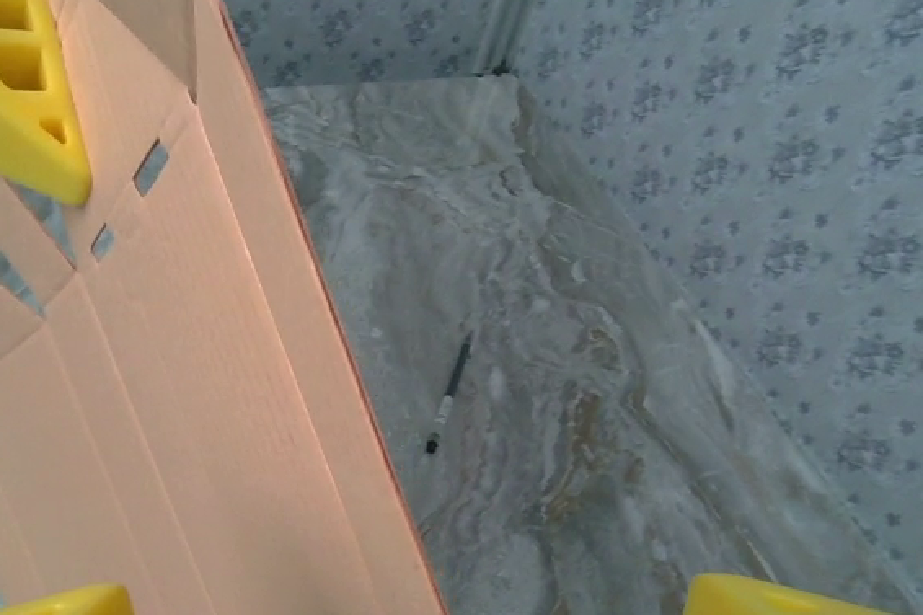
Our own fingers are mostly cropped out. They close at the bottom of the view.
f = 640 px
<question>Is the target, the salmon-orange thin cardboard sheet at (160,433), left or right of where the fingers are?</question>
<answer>left</answer>
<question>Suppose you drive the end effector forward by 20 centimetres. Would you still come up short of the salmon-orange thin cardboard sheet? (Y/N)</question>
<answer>N</answer>
